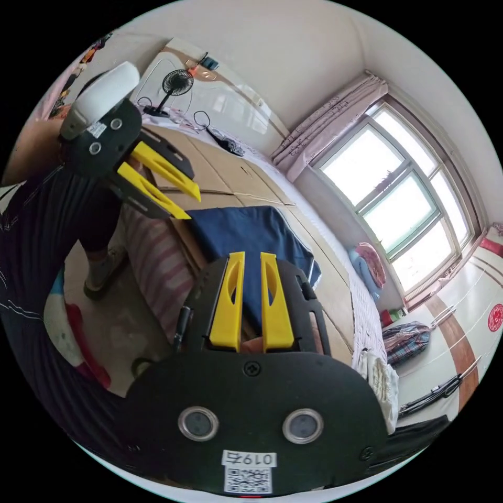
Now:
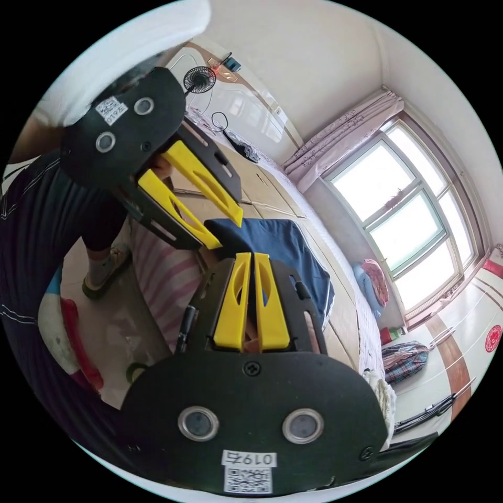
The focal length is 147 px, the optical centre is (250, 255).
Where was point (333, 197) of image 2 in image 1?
[323, 184]
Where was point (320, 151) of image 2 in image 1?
[306, 139]
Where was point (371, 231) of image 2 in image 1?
[364, 214]
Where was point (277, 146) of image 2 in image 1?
[264, 138]
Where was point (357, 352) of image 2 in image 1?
[350, 330]
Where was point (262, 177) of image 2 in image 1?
[247, 170]
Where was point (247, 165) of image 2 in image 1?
[230, 159]
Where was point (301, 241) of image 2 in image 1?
[282, 225]
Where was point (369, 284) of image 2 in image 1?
[365, 267]
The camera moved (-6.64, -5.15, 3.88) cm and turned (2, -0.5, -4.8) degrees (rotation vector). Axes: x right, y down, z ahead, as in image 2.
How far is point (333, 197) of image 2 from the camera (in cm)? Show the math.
Match in image 1: (323, 184)
Lens distortion: too large to triangulate
Depth by eye ≈ 266.2 cm
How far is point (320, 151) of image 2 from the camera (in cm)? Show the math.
Match in image 1: (306, 139)
Lens distortion: too large to triangulate
Depth by eye ≈ 235.7 cm
